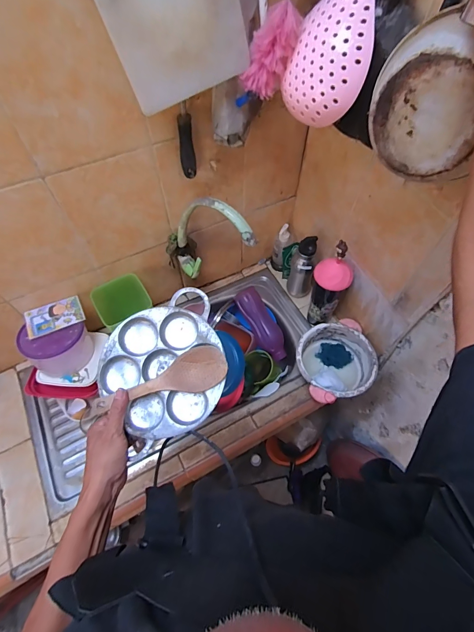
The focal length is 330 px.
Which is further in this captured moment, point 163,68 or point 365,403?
point 365,403

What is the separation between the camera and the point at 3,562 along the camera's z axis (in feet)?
2.119

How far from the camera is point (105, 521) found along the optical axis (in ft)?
1.381

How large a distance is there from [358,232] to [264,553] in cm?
65.1

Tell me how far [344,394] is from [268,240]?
19.35 inches

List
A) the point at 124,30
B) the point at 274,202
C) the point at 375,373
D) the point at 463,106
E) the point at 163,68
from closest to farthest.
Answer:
the point at 463,106
the point at 124,30
the point at 163,68
the point at 375,373
the point at 274,202

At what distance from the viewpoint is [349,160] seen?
2.185 ft

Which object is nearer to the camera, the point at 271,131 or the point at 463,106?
the point at 463,106

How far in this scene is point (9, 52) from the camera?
41.8 cm

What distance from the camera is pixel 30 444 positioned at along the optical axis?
2.533ft

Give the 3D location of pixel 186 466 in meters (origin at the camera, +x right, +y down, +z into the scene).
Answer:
(-0.116, 0.345, 0.750)

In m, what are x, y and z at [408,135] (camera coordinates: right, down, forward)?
(0.213, -0.223, 0.405)

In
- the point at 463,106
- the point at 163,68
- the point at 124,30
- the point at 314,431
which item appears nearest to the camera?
the point at 463,106

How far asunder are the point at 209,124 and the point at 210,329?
40.0 cm

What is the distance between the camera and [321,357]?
2.884 feet

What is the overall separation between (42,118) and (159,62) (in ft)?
0.639

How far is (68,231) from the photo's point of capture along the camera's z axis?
642 millimetres

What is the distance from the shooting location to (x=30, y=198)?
0.562m

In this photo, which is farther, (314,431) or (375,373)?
(314,431)

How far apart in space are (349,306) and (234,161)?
18.28 inches

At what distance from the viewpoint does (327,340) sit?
89.5 centimetres

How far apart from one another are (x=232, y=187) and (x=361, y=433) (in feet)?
2.813

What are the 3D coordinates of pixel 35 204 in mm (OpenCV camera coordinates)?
(-354, -195, 573)
